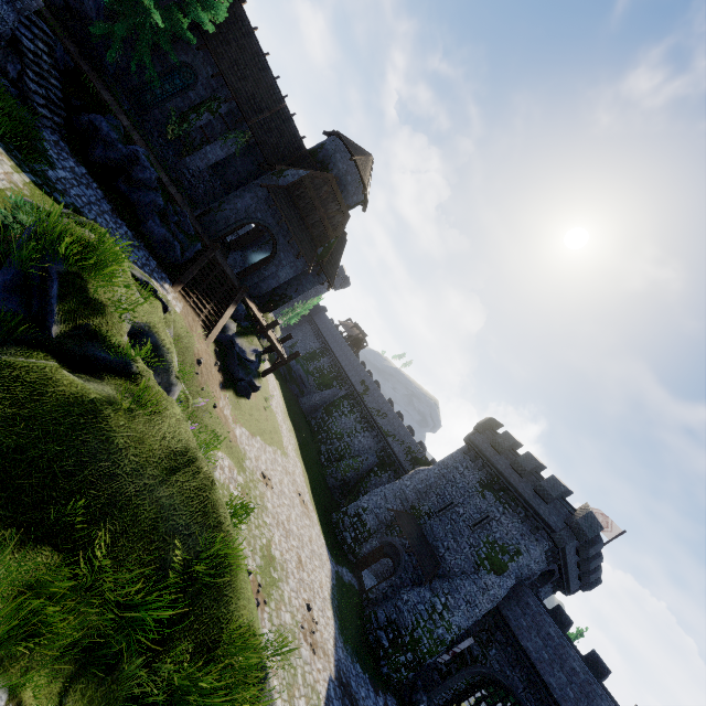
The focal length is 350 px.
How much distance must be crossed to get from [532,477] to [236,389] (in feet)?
75.4

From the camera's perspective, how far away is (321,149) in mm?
26562

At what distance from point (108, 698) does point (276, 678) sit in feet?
33.0

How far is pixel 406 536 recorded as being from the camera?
27141mm

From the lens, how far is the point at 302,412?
155 feet

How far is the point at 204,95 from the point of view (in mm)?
21547

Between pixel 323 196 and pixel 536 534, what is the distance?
90.4 ft

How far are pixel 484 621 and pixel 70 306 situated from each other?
1213 inches

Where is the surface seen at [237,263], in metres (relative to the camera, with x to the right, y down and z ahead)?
(-10.25, -7.99, 31.38)

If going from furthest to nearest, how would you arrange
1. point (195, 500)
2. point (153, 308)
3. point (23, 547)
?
1. point (153, 308)
2. point (195, 500)
3. point (23, 547)

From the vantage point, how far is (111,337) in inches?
250

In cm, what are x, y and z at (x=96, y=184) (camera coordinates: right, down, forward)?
(-1094, -718, 1506)

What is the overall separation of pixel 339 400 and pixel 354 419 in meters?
4.70

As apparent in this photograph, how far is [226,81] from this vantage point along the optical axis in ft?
69.4

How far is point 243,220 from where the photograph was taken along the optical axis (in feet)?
74.0

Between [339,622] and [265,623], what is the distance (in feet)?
28.8

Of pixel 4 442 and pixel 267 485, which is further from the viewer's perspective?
pixel 267 485

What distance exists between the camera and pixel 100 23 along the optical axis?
52.6 feet

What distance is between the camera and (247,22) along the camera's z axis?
21.7 metres

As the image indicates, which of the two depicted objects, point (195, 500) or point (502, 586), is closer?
point (195, 500)

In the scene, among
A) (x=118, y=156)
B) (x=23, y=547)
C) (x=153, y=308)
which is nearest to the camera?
(x=23, y=547)

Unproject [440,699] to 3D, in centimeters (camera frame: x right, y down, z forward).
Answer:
(611, 2416, 2458)
